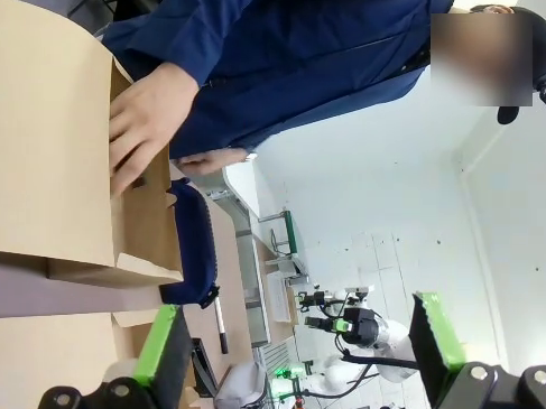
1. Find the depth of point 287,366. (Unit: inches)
approx. 95.5 in
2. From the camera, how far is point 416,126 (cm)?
approx. 321.1 cm
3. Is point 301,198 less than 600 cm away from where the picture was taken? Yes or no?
yes
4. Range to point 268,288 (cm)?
approx. 205.0 cm
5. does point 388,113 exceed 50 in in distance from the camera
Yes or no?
yes
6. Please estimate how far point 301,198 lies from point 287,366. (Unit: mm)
approx. 1756 mm
